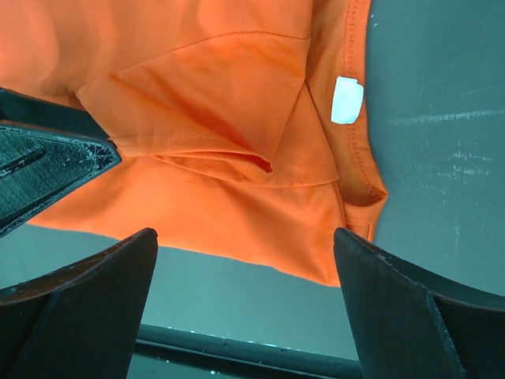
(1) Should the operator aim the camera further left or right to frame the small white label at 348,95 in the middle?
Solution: Right.
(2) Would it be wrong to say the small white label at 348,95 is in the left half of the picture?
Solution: Yes.
